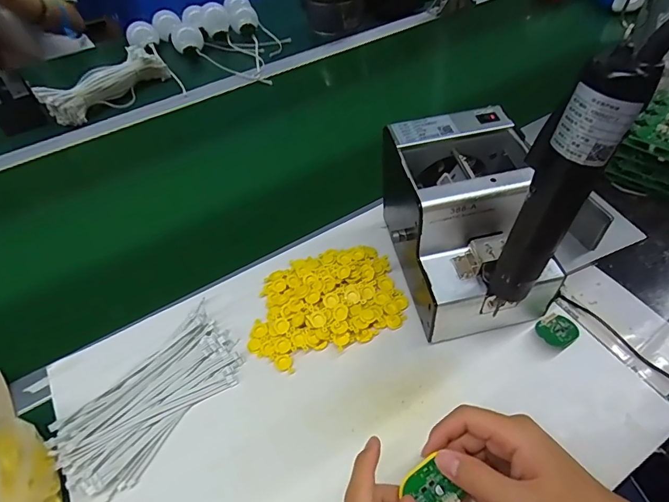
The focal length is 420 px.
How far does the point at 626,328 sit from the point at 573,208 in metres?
0.235

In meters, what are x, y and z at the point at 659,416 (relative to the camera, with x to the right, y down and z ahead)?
(0.290, 0.148, 0.361)

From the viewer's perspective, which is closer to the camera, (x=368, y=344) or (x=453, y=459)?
(x=453, y=459)

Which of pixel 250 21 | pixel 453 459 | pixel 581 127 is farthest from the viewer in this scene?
pixel 250 21

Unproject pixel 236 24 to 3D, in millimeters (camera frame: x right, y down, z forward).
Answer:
(-199, -468, 886)

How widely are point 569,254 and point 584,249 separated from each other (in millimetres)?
18

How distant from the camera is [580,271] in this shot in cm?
46.5

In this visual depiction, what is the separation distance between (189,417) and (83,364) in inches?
5.40

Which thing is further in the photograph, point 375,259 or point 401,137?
point 375,259

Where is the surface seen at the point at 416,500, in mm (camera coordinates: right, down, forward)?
(59, 180, 302)

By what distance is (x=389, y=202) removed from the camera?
20.06 inches

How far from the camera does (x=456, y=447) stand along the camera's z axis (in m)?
0.325

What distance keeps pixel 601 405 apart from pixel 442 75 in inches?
34.69

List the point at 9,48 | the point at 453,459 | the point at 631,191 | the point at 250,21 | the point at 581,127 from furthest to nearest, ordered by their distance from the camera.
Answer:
the point at 9,48
the point at 250,21
the point at 631,191
the point at 453,459
the point at 581,127

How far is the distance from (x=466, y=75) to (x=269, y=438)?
38.38 inches

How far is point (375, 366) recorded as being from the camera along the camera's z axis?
0.420m

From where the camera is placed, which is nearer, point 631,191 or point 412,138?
point 412,138

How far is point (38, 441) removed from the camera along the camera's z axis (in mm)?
370

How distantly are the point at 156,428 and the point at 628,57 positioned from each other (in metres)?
0.450

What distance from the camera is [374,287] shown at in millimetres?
468

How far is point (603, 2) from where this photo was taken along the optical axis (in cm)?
84.2

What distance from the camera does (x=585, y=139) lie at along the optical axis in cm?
23.4

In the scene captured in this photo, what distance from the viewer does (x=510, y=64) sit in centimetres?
102.6
